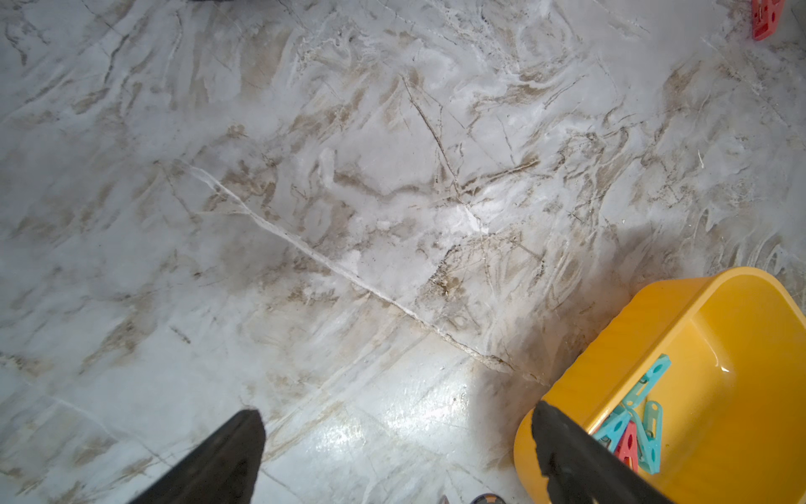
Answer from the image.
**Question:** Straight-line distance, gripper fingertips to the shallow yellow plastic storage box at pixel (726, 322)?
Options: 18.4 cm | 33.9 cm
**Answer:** 33.9 cm

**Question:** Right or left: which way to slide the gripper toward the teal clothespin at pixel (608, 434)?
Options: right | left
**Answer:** right

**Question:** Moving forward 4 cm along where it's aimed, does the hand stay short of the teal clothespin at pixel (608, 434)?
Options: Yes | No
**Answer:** Yes

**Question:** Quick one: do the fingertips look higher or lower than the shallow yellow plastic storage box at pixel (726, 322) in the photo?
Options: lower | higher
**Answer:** lower

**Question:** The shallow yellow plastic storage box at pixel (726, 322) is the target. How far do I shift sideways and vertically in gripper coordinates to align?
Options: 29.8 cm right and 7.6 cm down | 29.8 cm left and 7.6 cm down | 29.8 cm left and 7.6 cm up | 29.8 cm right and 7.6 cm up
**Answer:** 29.8 cm right and 7.6 cm down

